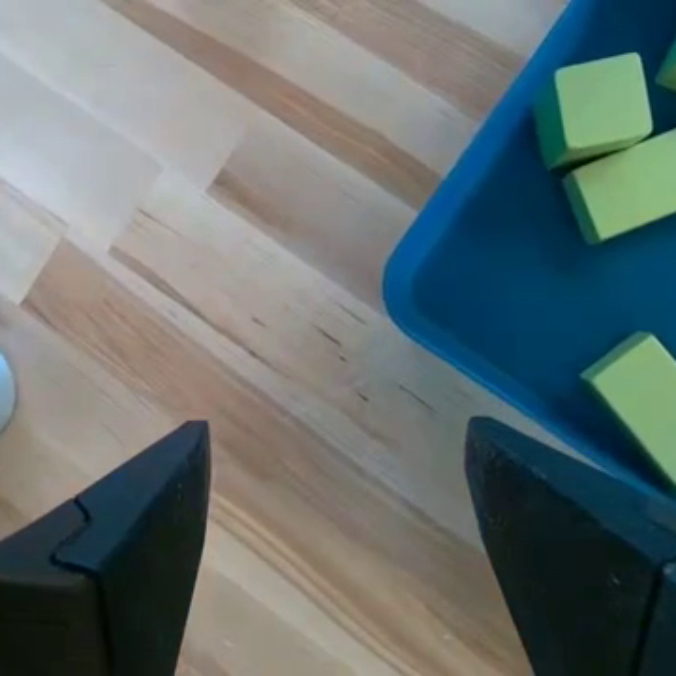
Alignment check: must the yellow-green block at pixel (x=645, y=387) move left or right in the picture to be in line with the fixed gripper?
left
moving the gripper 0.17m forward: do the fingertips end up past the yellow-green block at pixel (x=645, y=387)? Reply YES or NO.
YES
